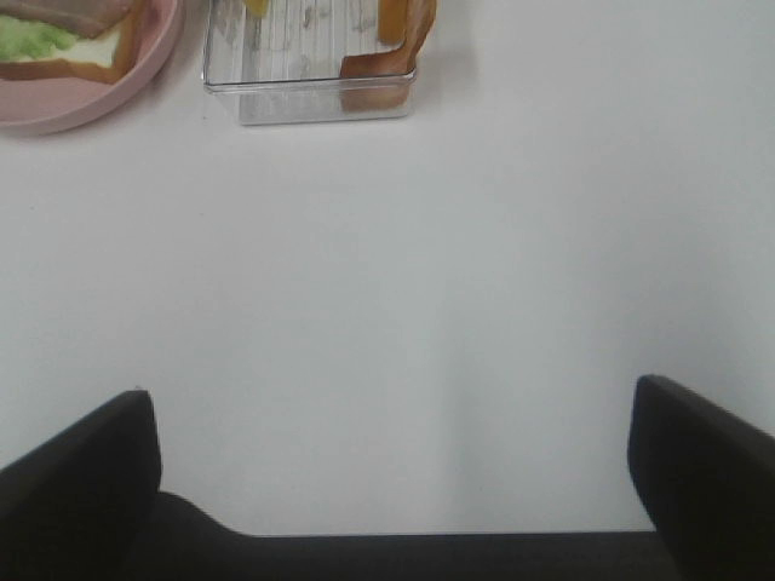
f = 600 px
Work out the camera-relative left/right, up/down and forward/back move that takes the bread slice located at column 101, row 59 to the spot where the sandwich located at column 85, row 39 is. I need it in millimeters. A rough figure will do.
Left by 13 millimeters, up by 15 millimeters, forward by 4 millimeters
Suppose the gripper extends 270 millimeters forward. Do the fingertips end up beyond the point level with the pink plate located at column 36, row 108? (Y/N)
N
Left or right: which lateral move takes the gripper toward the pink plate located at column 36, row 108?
Left
